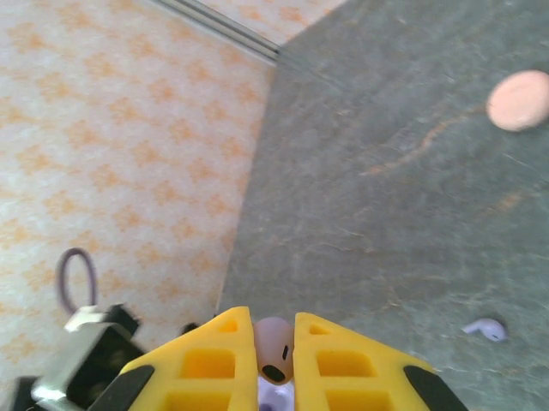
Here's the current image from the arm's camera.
**Question:** Point <196, 155> closer than point <76, 86>? (Y/N)
**Answer:** N.

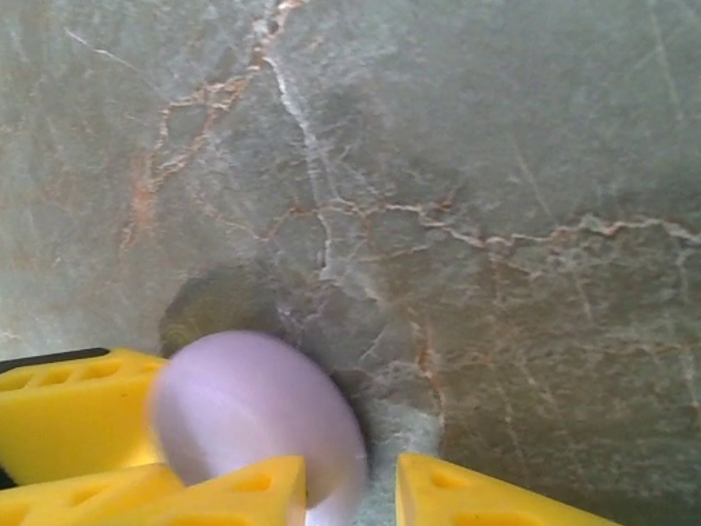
**Question:** Point <342, 305> closer than point <536, 66>? (Y/N)
**Answer:** N.

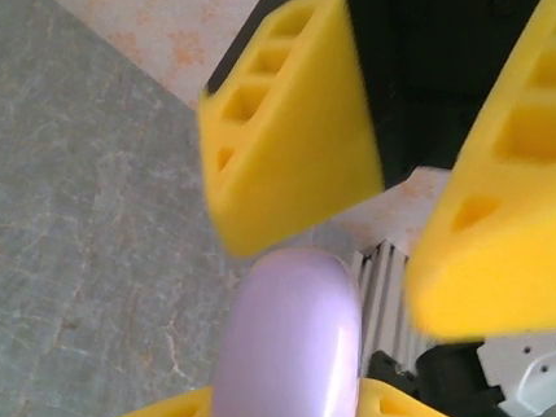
**Question:** Point <417, 11> closer than point <132, 170>? (Y/N)
**Answer:** Y.

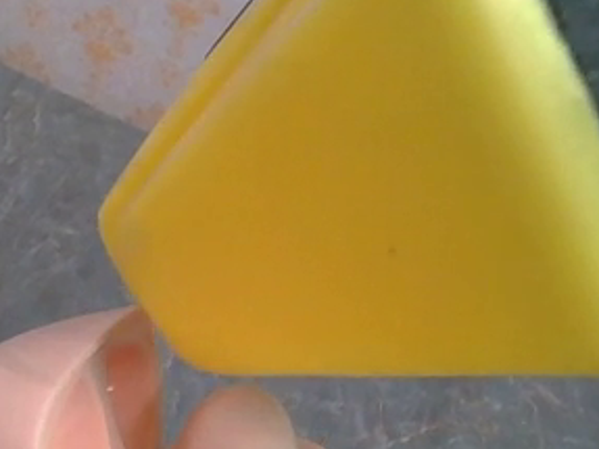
**Question:** Point <111, 99> closer than point <449, 211>? (Y/N)
**Answer:** N.

